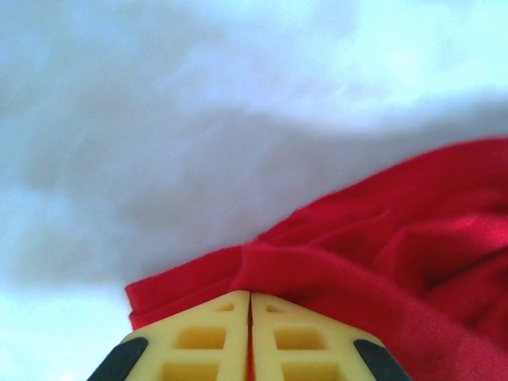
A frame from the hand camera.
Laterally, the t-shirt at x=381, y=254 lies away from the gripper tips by 1.9 in to the right.
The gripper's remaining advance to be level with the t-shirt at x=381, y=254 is 1.0 in.
